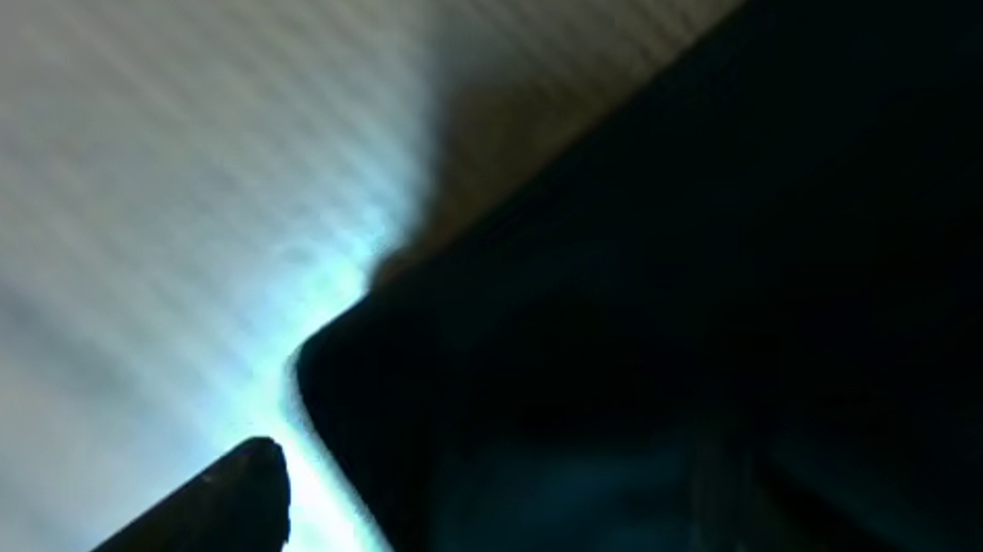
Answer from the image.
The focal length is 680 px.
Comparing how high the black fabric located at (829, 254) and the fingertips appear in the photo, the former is higher.
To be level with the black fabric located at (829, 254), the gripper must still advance 2.9 cm.
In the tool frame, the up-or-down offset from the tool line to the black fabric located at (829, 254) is 1.9 cm up.
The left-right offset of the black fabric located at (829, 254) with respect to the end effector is 5.7 cm right.
